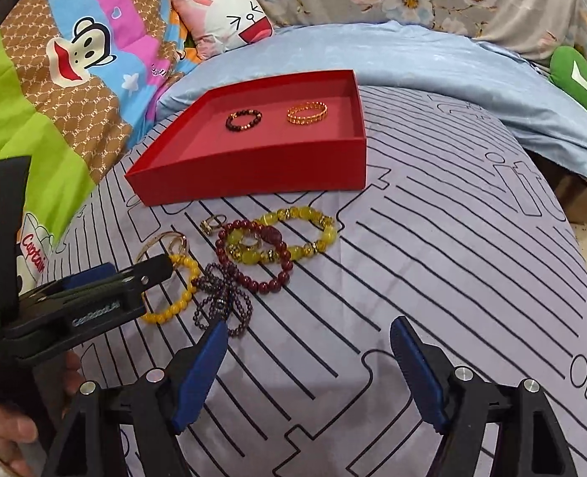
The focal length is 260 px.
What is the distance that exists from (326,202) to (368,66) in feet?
1.15

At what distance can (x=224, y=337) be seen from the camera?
0.11 m

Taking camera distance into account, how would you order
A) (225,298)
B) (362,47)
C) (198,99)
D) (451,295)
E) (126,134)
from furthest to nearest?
1. (362,47)
2. (126,134)
3. (198,99)
4. (225,298)
5. (451,295)

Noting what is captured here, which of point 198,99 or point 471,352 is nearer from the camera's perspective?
point 471,352

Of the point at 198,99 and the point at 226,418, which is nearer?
the point at 226,418

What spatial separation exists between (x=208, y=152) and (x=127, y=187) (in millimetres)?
133

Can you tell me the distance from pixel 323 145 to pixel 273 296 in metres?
0.11

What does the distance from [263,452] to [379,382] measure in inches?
3.04

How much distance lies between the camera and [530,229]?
6.09 inches

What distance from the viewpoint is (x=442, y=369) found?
0.07 m

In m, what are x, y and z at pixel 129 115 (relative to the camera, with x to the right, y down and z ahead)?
(-0.354, -0.269, 0.429)

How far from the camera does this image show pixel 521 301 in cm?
12.4

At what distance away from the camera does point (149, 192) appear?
243 mm

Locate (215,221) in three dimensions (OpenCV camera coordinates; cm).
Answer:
(-7.0, -1.5, 22.6)

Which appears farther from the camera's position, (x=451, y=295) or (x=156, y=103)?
(x=156, y=103)

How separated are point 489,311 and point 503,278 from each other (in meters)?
0.03

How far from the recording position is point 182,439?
0.11m

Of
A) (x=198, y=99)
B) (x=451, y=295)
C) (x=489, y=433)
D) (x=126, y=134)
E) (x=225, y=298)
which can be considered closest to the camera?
(x=489, y=433)

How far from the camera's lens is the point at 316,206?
0.698 feet

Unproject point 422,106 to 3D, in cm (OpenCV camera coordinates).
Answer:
(18.6, -20.0, 31.5)

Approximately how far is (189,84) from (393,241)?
58.6cm

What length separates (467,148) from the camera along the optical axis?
0.774ft

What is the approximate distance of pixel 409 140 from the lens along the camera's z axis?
25.7 centimetres
